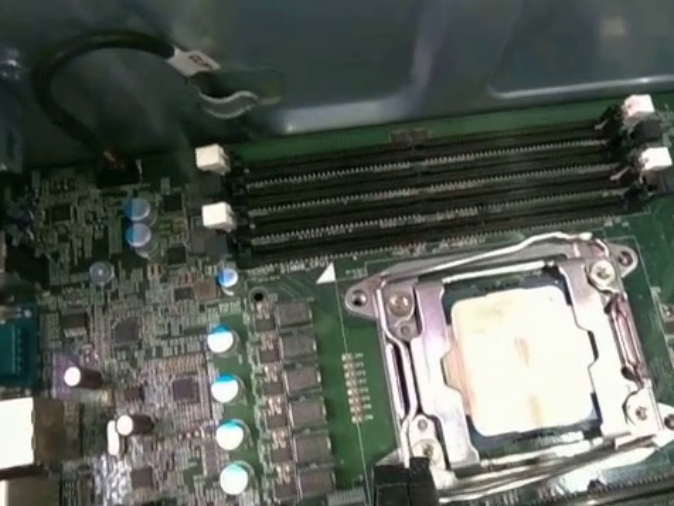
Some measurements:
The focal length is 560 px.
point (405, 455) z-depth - 16.8 cm
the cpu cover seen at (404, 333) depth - 17.9 cm
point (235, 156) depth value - 19.2 cm
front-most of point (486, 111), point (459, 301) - point (459, 301)
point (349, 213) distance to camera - 19.2 cm
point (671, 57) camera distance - 19.2 cm
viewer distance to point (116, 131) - 18.7 cm
